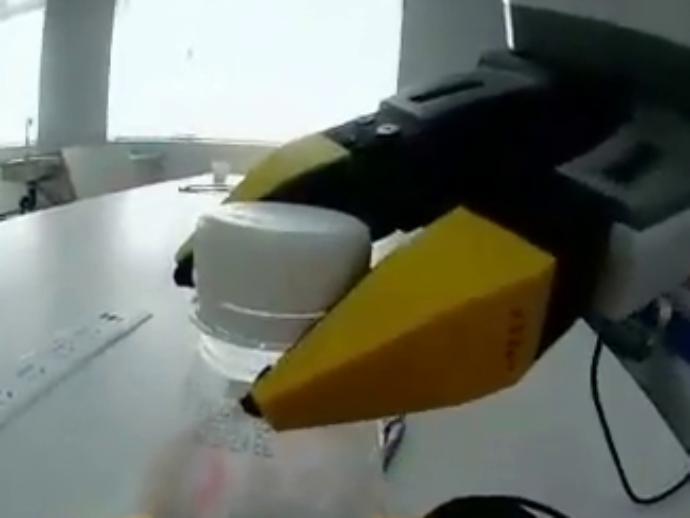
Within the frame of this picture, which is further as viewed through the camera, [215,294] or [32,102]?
[32,102]

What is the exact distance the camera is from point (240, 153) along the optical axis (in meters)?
2.454

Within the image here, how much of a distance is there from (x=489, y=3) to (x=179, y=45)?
5.878 feet

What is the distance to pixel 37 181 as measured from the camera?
7.875ft

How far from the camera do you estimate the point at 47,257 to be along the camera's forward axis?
57.4 centimetres

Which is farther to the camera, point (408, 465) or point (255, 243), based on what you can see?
point (408, 465)

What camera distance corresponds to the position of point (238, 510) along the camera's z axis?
0.075 m

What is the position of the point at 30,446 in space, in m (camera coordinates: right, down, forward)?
(-0.196, 0.115, 0.212)

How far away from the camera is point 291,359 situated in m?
0.066

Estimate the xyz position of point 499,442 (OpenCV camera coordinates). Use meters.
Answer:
(0.124, 0.134, 0.309)

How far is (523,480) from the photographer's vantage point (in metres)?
0.268

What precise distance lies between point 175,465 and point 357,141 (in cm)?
8.6

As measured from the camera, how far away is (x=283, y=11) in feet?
7.469

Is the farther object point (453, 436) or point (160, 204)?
point (160, 204)

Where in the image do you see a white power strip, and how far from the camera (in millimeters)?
[26, 387], 267 millimeters

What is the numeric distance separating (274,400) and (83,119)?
3085mm

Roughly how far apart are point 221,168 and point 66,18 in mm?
1994

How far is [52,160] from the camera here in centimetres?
241.6
